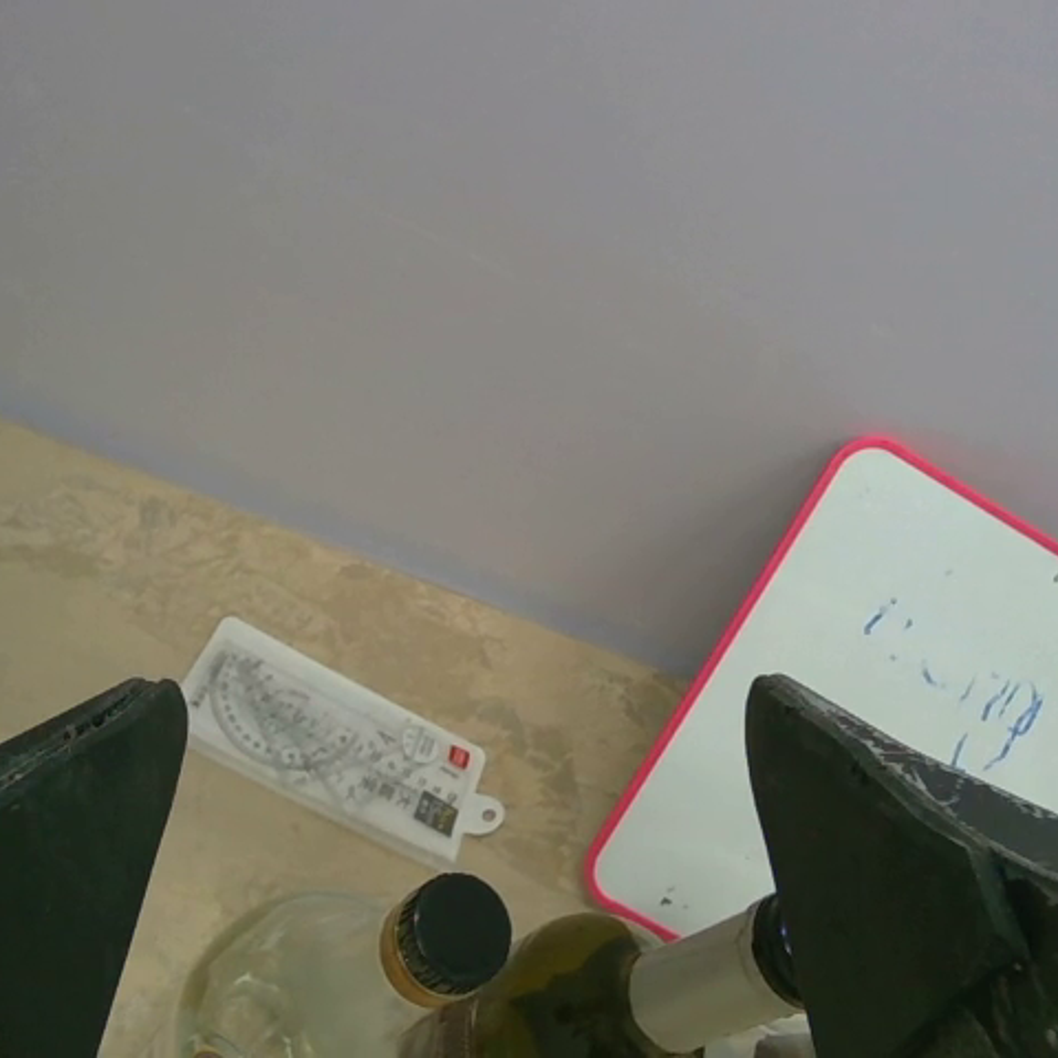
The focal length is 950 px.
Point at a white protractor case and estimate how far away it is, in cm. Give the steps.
Location: (292, 726)
Opposite edges: (191, 672), (498, 826)
Span in pixels = sqrt((498 - 191)**2 + (826 - 672)**2) = 343 px
Physical span ~ 19.3 cm
Distance from the camera = focal length * physical span / span in pixels = 950 * 19.3 / 343 = 53.5 cm
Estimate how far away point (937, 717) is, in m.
0.52
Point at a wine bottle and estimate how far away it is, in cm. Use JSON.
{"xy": [596, 997], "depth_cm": 29.0}
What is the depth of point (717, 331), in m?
0.47
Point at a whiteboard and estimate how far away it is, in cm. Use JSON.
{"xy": [959, 633], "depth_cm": 51.4}
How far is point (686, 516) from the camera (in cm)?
56.7
